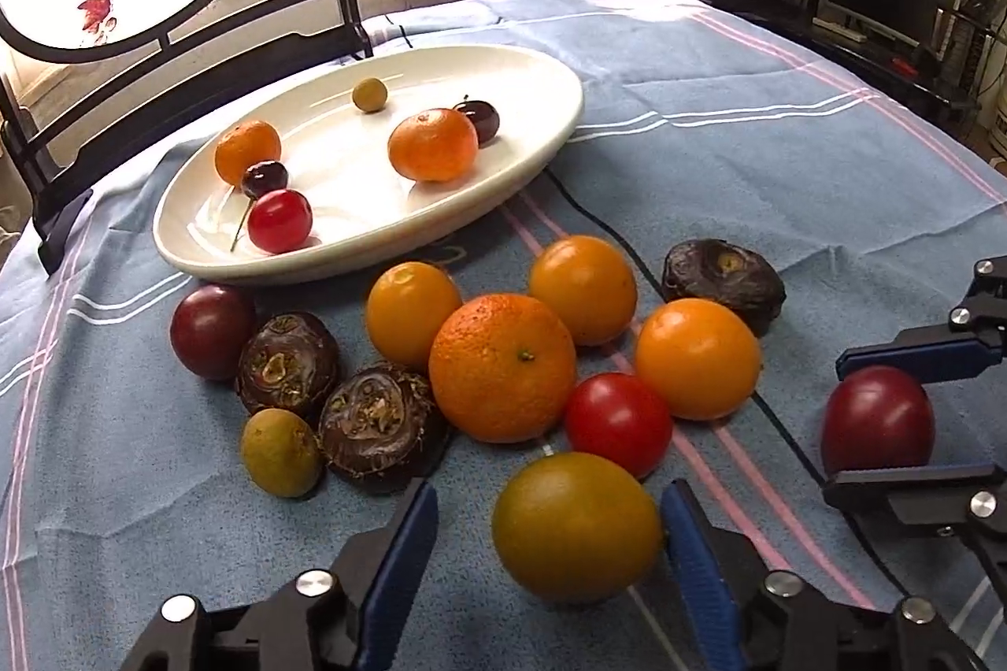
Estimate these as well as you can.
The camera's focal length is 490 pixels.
Dragging the mouse pointer from the round yellow-green fruit at pixel column 578, row 532 to the small yellow fruit at pixel column 368, row 95 in this image, which way would it move, left or right? left
To decrease the gap between the round yellow-green fruit at pixel column 578, row 532 and the small yellow fruit at pixel column 368, row 95 by moving only the round yellow-green fruit at pixel column 578, row 532, do I sweep it left or right in the image? left
Compared with panning left, does panning the camera right carry less or more chance of the small green fruit at pixel column 280, row 454 blocking the middle of the view? less
With one ping from a sonar on the camera, would it pick up the echo off the small green fruit at pixel column 280, row 454 after the one off the small yellow fruit at pixel column 368, row 95? no
If this photo were converted to a disparity image with closer points shown lighter, which would be darker, the small green fruit at pixel column 280, row 454 or the small yellow fruit at pixel column 368, row 95? the small yellow fruit
